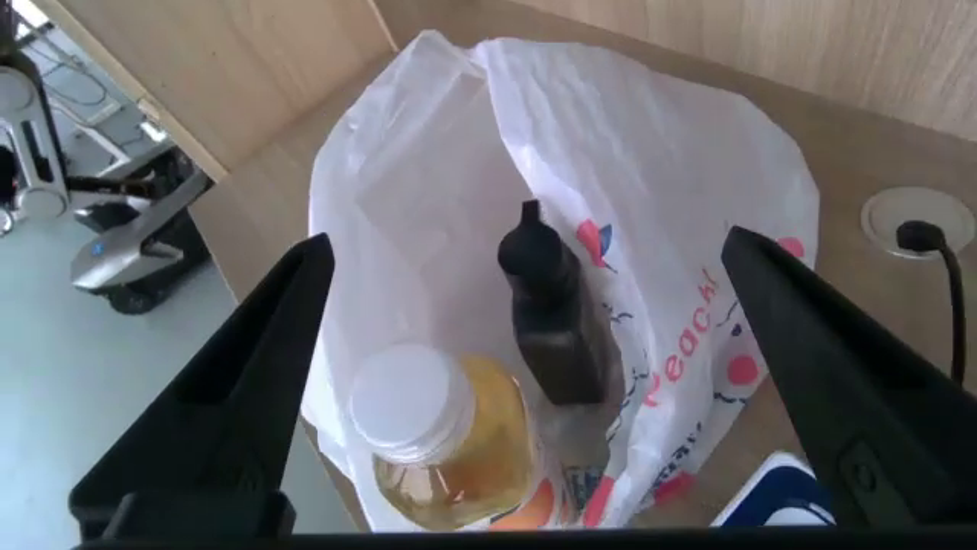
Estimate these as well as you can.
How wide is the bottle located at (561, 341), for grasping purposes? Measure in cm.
3.9 cm.
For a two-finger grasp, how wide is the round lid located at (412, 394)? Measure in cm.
4.1 cm.
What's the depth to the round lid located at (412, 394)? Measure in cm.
16.0 cm.
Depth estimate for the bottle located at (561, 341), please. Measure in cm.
24.1 cm.
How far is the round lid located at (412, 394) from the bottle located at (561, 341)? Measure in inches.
4.0 in.
